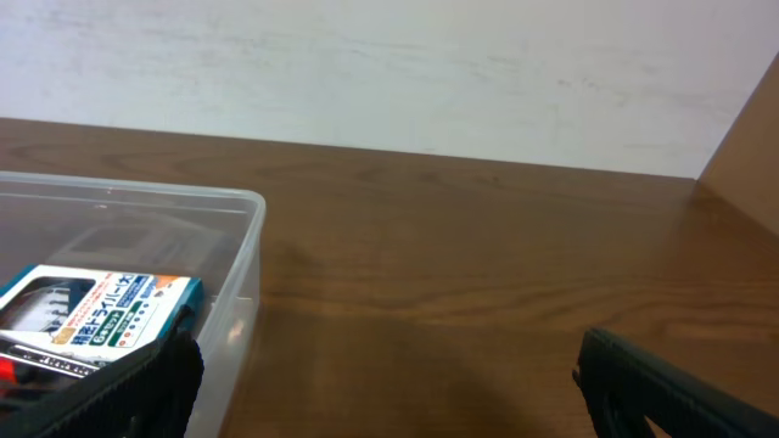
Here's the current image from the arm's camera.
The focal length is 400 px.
the box near 82,223 left-right relation to gripper: left
the box near 82,223 offset from the jaw tips along pointing direction (cm): 19.3
